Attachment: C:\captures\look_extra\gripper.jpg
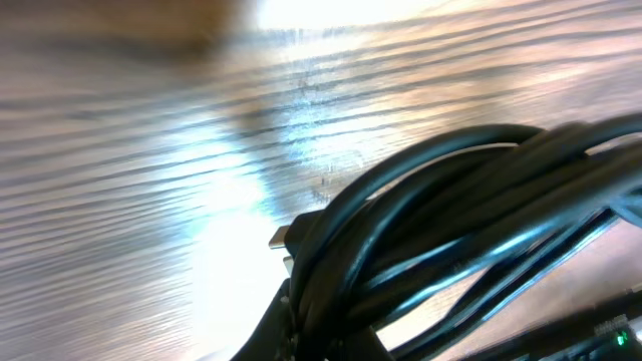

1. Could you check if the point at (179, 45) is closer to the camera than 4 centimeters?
no
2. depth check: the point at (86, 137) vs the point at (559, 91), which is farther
That would be the point at (559, 91).
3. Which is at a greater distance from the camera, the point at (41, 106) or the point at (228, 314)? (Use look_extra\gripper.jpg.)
The point at (228, 314) lies farther out.
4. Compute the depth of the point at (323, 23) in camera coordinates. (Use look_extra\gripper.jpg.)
8.6 centimeters from the camera.
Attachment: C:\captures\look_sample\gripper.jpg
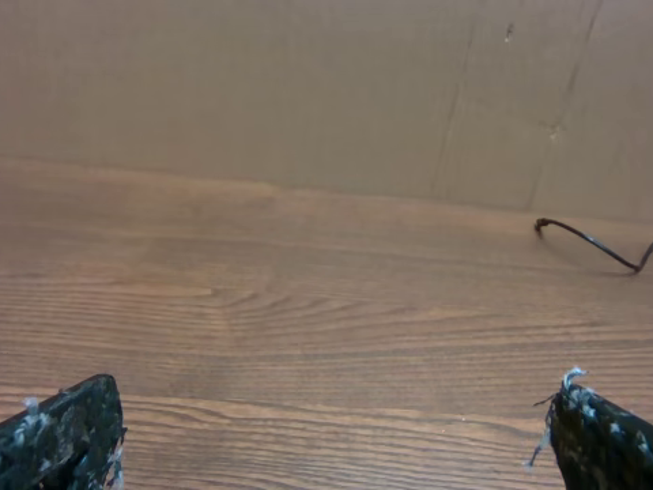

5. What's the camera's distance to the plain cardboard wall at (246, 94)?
I'd estimate 57.0 centimeters.
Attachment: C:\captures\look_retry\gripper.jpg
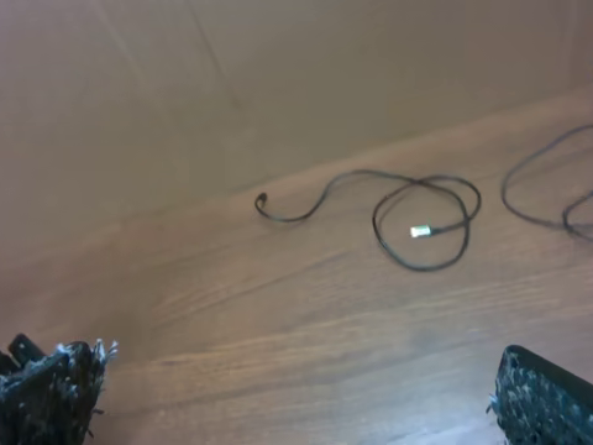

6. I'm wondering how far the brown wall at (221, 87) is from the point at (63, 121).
Somewhere around 31.4 centimeters.
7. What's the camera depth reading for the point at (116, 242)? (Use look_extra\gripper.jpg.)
Around 11.1 centimeters.
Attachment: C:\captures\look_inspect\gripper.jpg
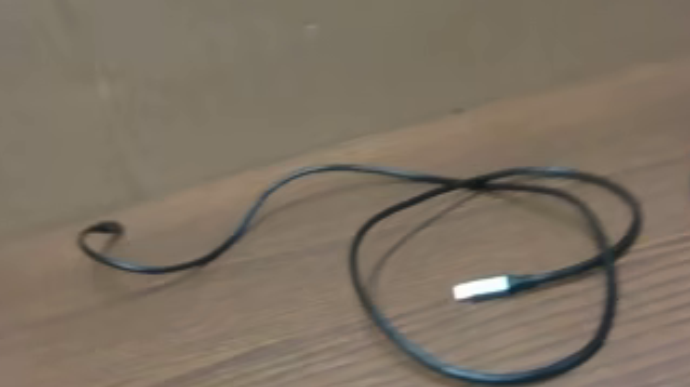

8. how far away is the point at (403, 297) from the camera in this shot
I'd estimate 42.2 centimeters.
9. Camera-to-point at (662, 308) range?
About 36.3 centimeters from the camera.
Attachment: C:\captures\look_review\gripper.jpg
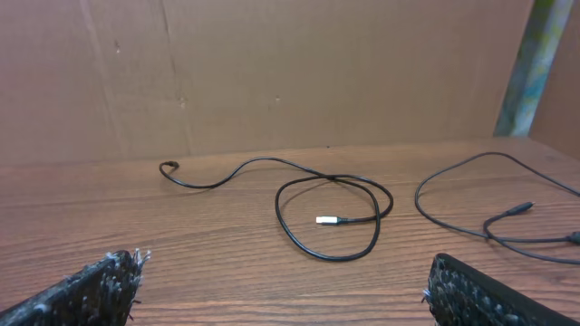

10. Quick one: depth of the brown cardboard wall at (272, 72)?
Approximately 57.4 centimeters.
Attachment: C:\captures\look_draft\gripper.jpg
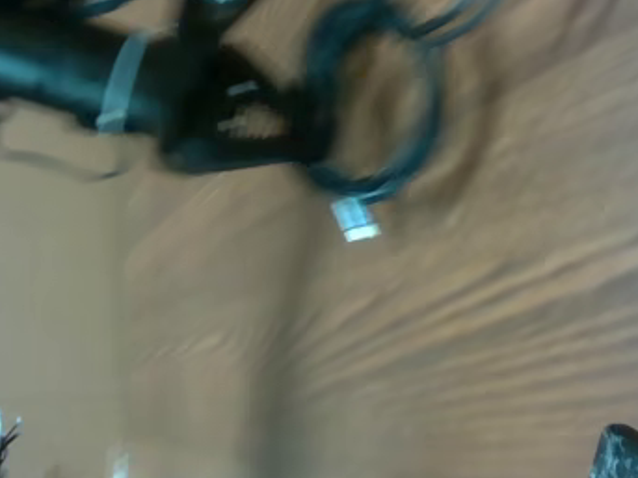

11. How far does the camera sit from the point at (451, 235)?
It's roughly 32.1 centimeters from the lens.
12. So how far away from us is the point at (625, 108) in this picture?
I'd say 23.9 centimeters.
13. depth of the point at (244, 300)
About 54.6 centimeters.
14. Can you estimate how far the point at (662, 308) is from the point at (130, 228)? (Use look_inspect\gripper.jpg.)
The distance is about 42.2 centimeters.
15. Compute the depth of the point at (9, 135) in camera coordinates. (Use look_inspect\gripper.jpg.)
Looks like 61.4 centimeters.
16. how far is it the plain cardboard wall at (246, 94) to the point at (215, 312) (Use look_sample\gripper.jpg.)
Straight line: 31.7 centimeters.
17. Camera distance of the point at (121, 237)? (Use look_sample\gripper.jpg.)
About 46.2 centimeters from the camera.
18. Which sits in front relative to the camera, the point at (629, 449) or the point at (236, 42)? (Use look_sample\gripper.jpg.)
The point at (629, 449) is closer.
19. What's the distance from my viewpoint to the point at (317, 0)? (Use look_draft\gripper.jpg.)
45.9 centimeters, roughly.
